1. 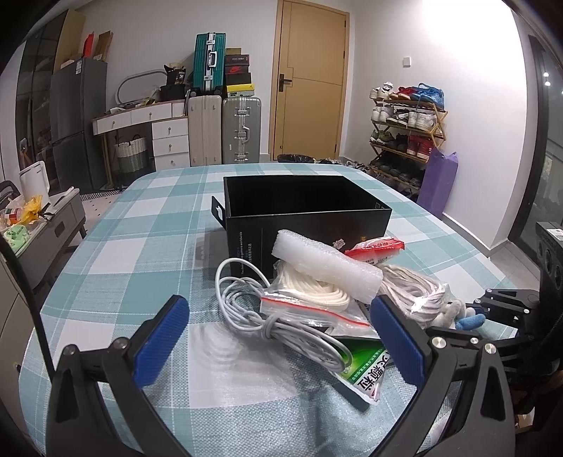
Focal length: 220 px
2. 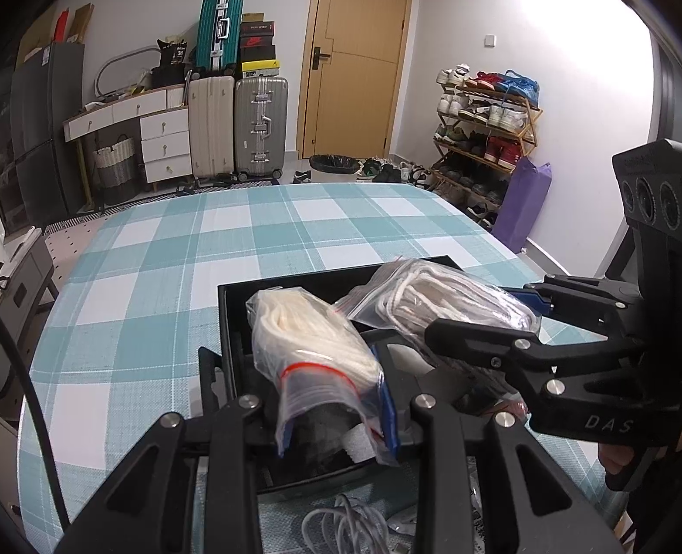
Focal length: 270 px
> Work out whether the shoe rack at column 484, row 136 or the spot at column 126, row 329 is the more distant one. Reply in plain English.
Of the shoe rack at column 484, row 136 and the spot at column 126, row 329, the one sitting further away is the shoe rack at column 484, row 136.
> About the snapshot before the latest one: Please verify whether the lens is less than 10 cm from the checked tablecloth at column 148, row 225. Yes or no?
no
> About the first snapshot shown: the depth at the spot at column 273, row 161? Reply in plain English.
The image puts the spot at column 273, row 161 at a depth of 243.8 cm.
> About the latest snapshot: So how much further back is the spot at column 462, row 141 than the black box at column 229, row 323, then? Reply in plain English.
The distance from the camera to the spot at column 462, row 141 exceeds that to the black box at column 229, row 323 by 124.7 cm.
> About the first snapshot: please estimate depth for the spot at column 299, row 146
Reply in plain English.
In camera coordinates, the spot at column 299, row 146 has a depth of 243.9 cm.
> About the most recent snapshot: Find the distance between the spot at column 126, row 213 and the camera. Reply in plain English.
By my estimate, the spot at column 126, row 213 is 35.7 cm from the camera.
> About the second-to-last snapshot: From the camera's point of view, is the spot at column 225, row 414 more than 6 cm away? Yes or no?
yes
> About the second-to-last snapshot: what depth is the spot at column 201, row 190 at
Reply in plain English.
The distance from the camera to the spot at column 201, row 190 comes out to 42.0 cm.
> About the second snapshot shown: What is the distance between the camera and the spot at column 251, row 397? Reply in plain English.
Seen from the camera, the spot at column 251, row 397 lies at a depth of 7.8 cm.
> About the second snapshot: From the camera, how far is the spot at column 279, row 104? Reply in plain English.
The depth of the spot at column 279, row 104 is 142.0 cm.
